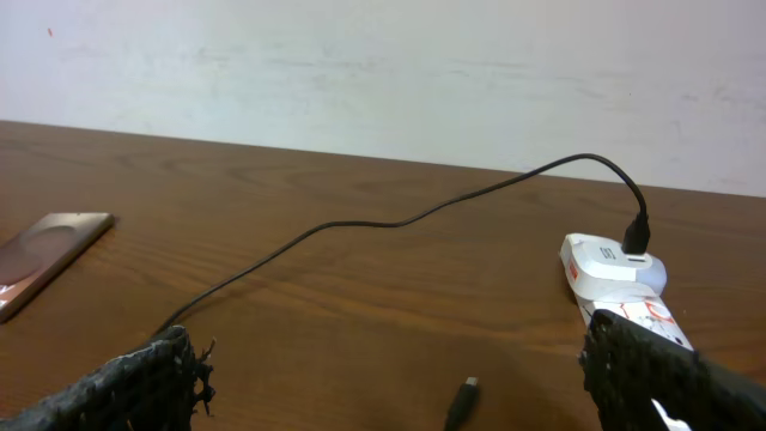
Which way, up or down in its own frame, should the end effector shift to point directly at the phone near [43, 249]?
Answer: Down
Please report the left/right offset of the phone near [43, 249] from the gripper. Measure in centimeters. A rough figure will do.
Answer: Left 34 cm
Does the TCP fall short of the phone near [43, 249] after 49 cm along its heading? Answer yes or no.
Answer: No
